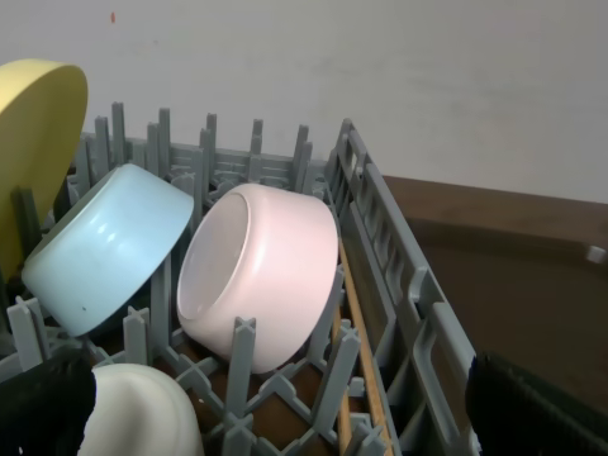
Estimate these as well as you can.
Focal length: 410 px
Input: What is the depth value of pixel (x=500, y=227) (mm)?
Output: Approximately 551 millimetres.
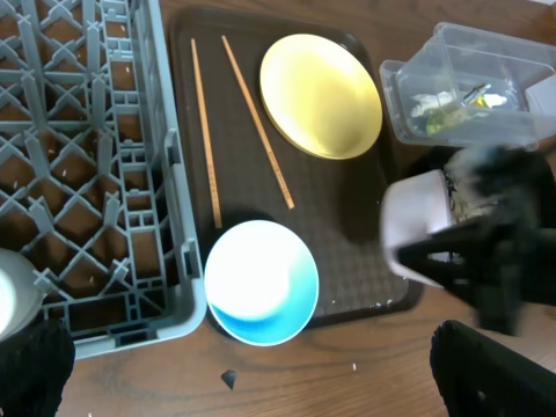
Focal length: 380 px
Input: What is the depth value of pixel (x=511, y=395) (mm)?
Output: Approximately 72 millimetres.
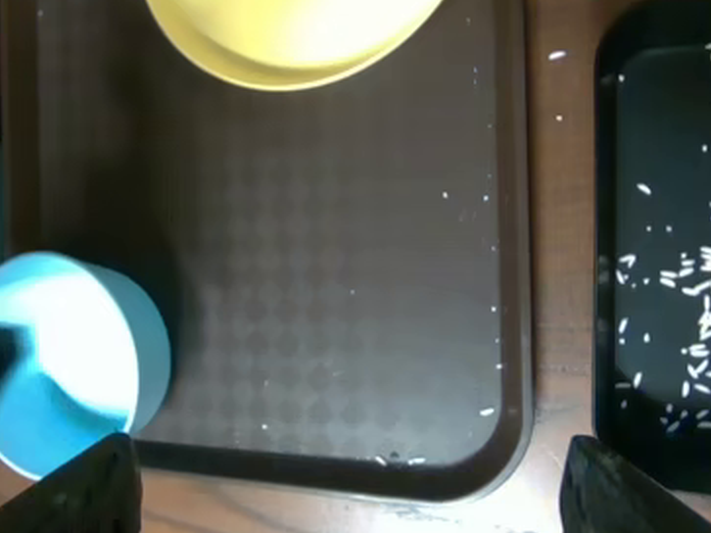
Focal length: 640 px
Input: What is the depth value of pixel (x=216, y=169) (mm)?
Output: Approximately 341 millimetres.
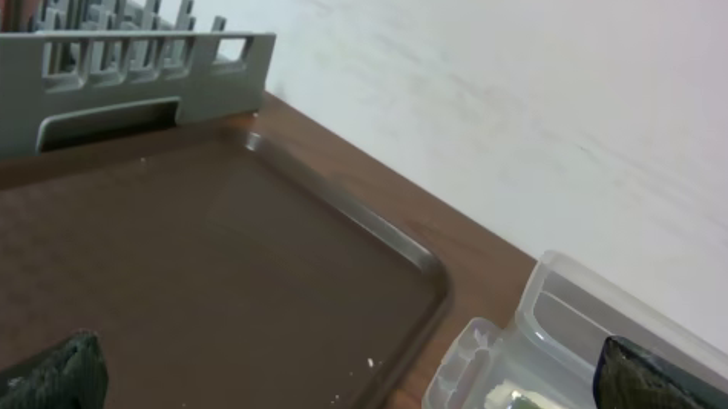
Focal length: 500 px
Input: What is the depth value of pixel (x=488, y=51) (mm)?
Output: Approximately 571 millimetres.
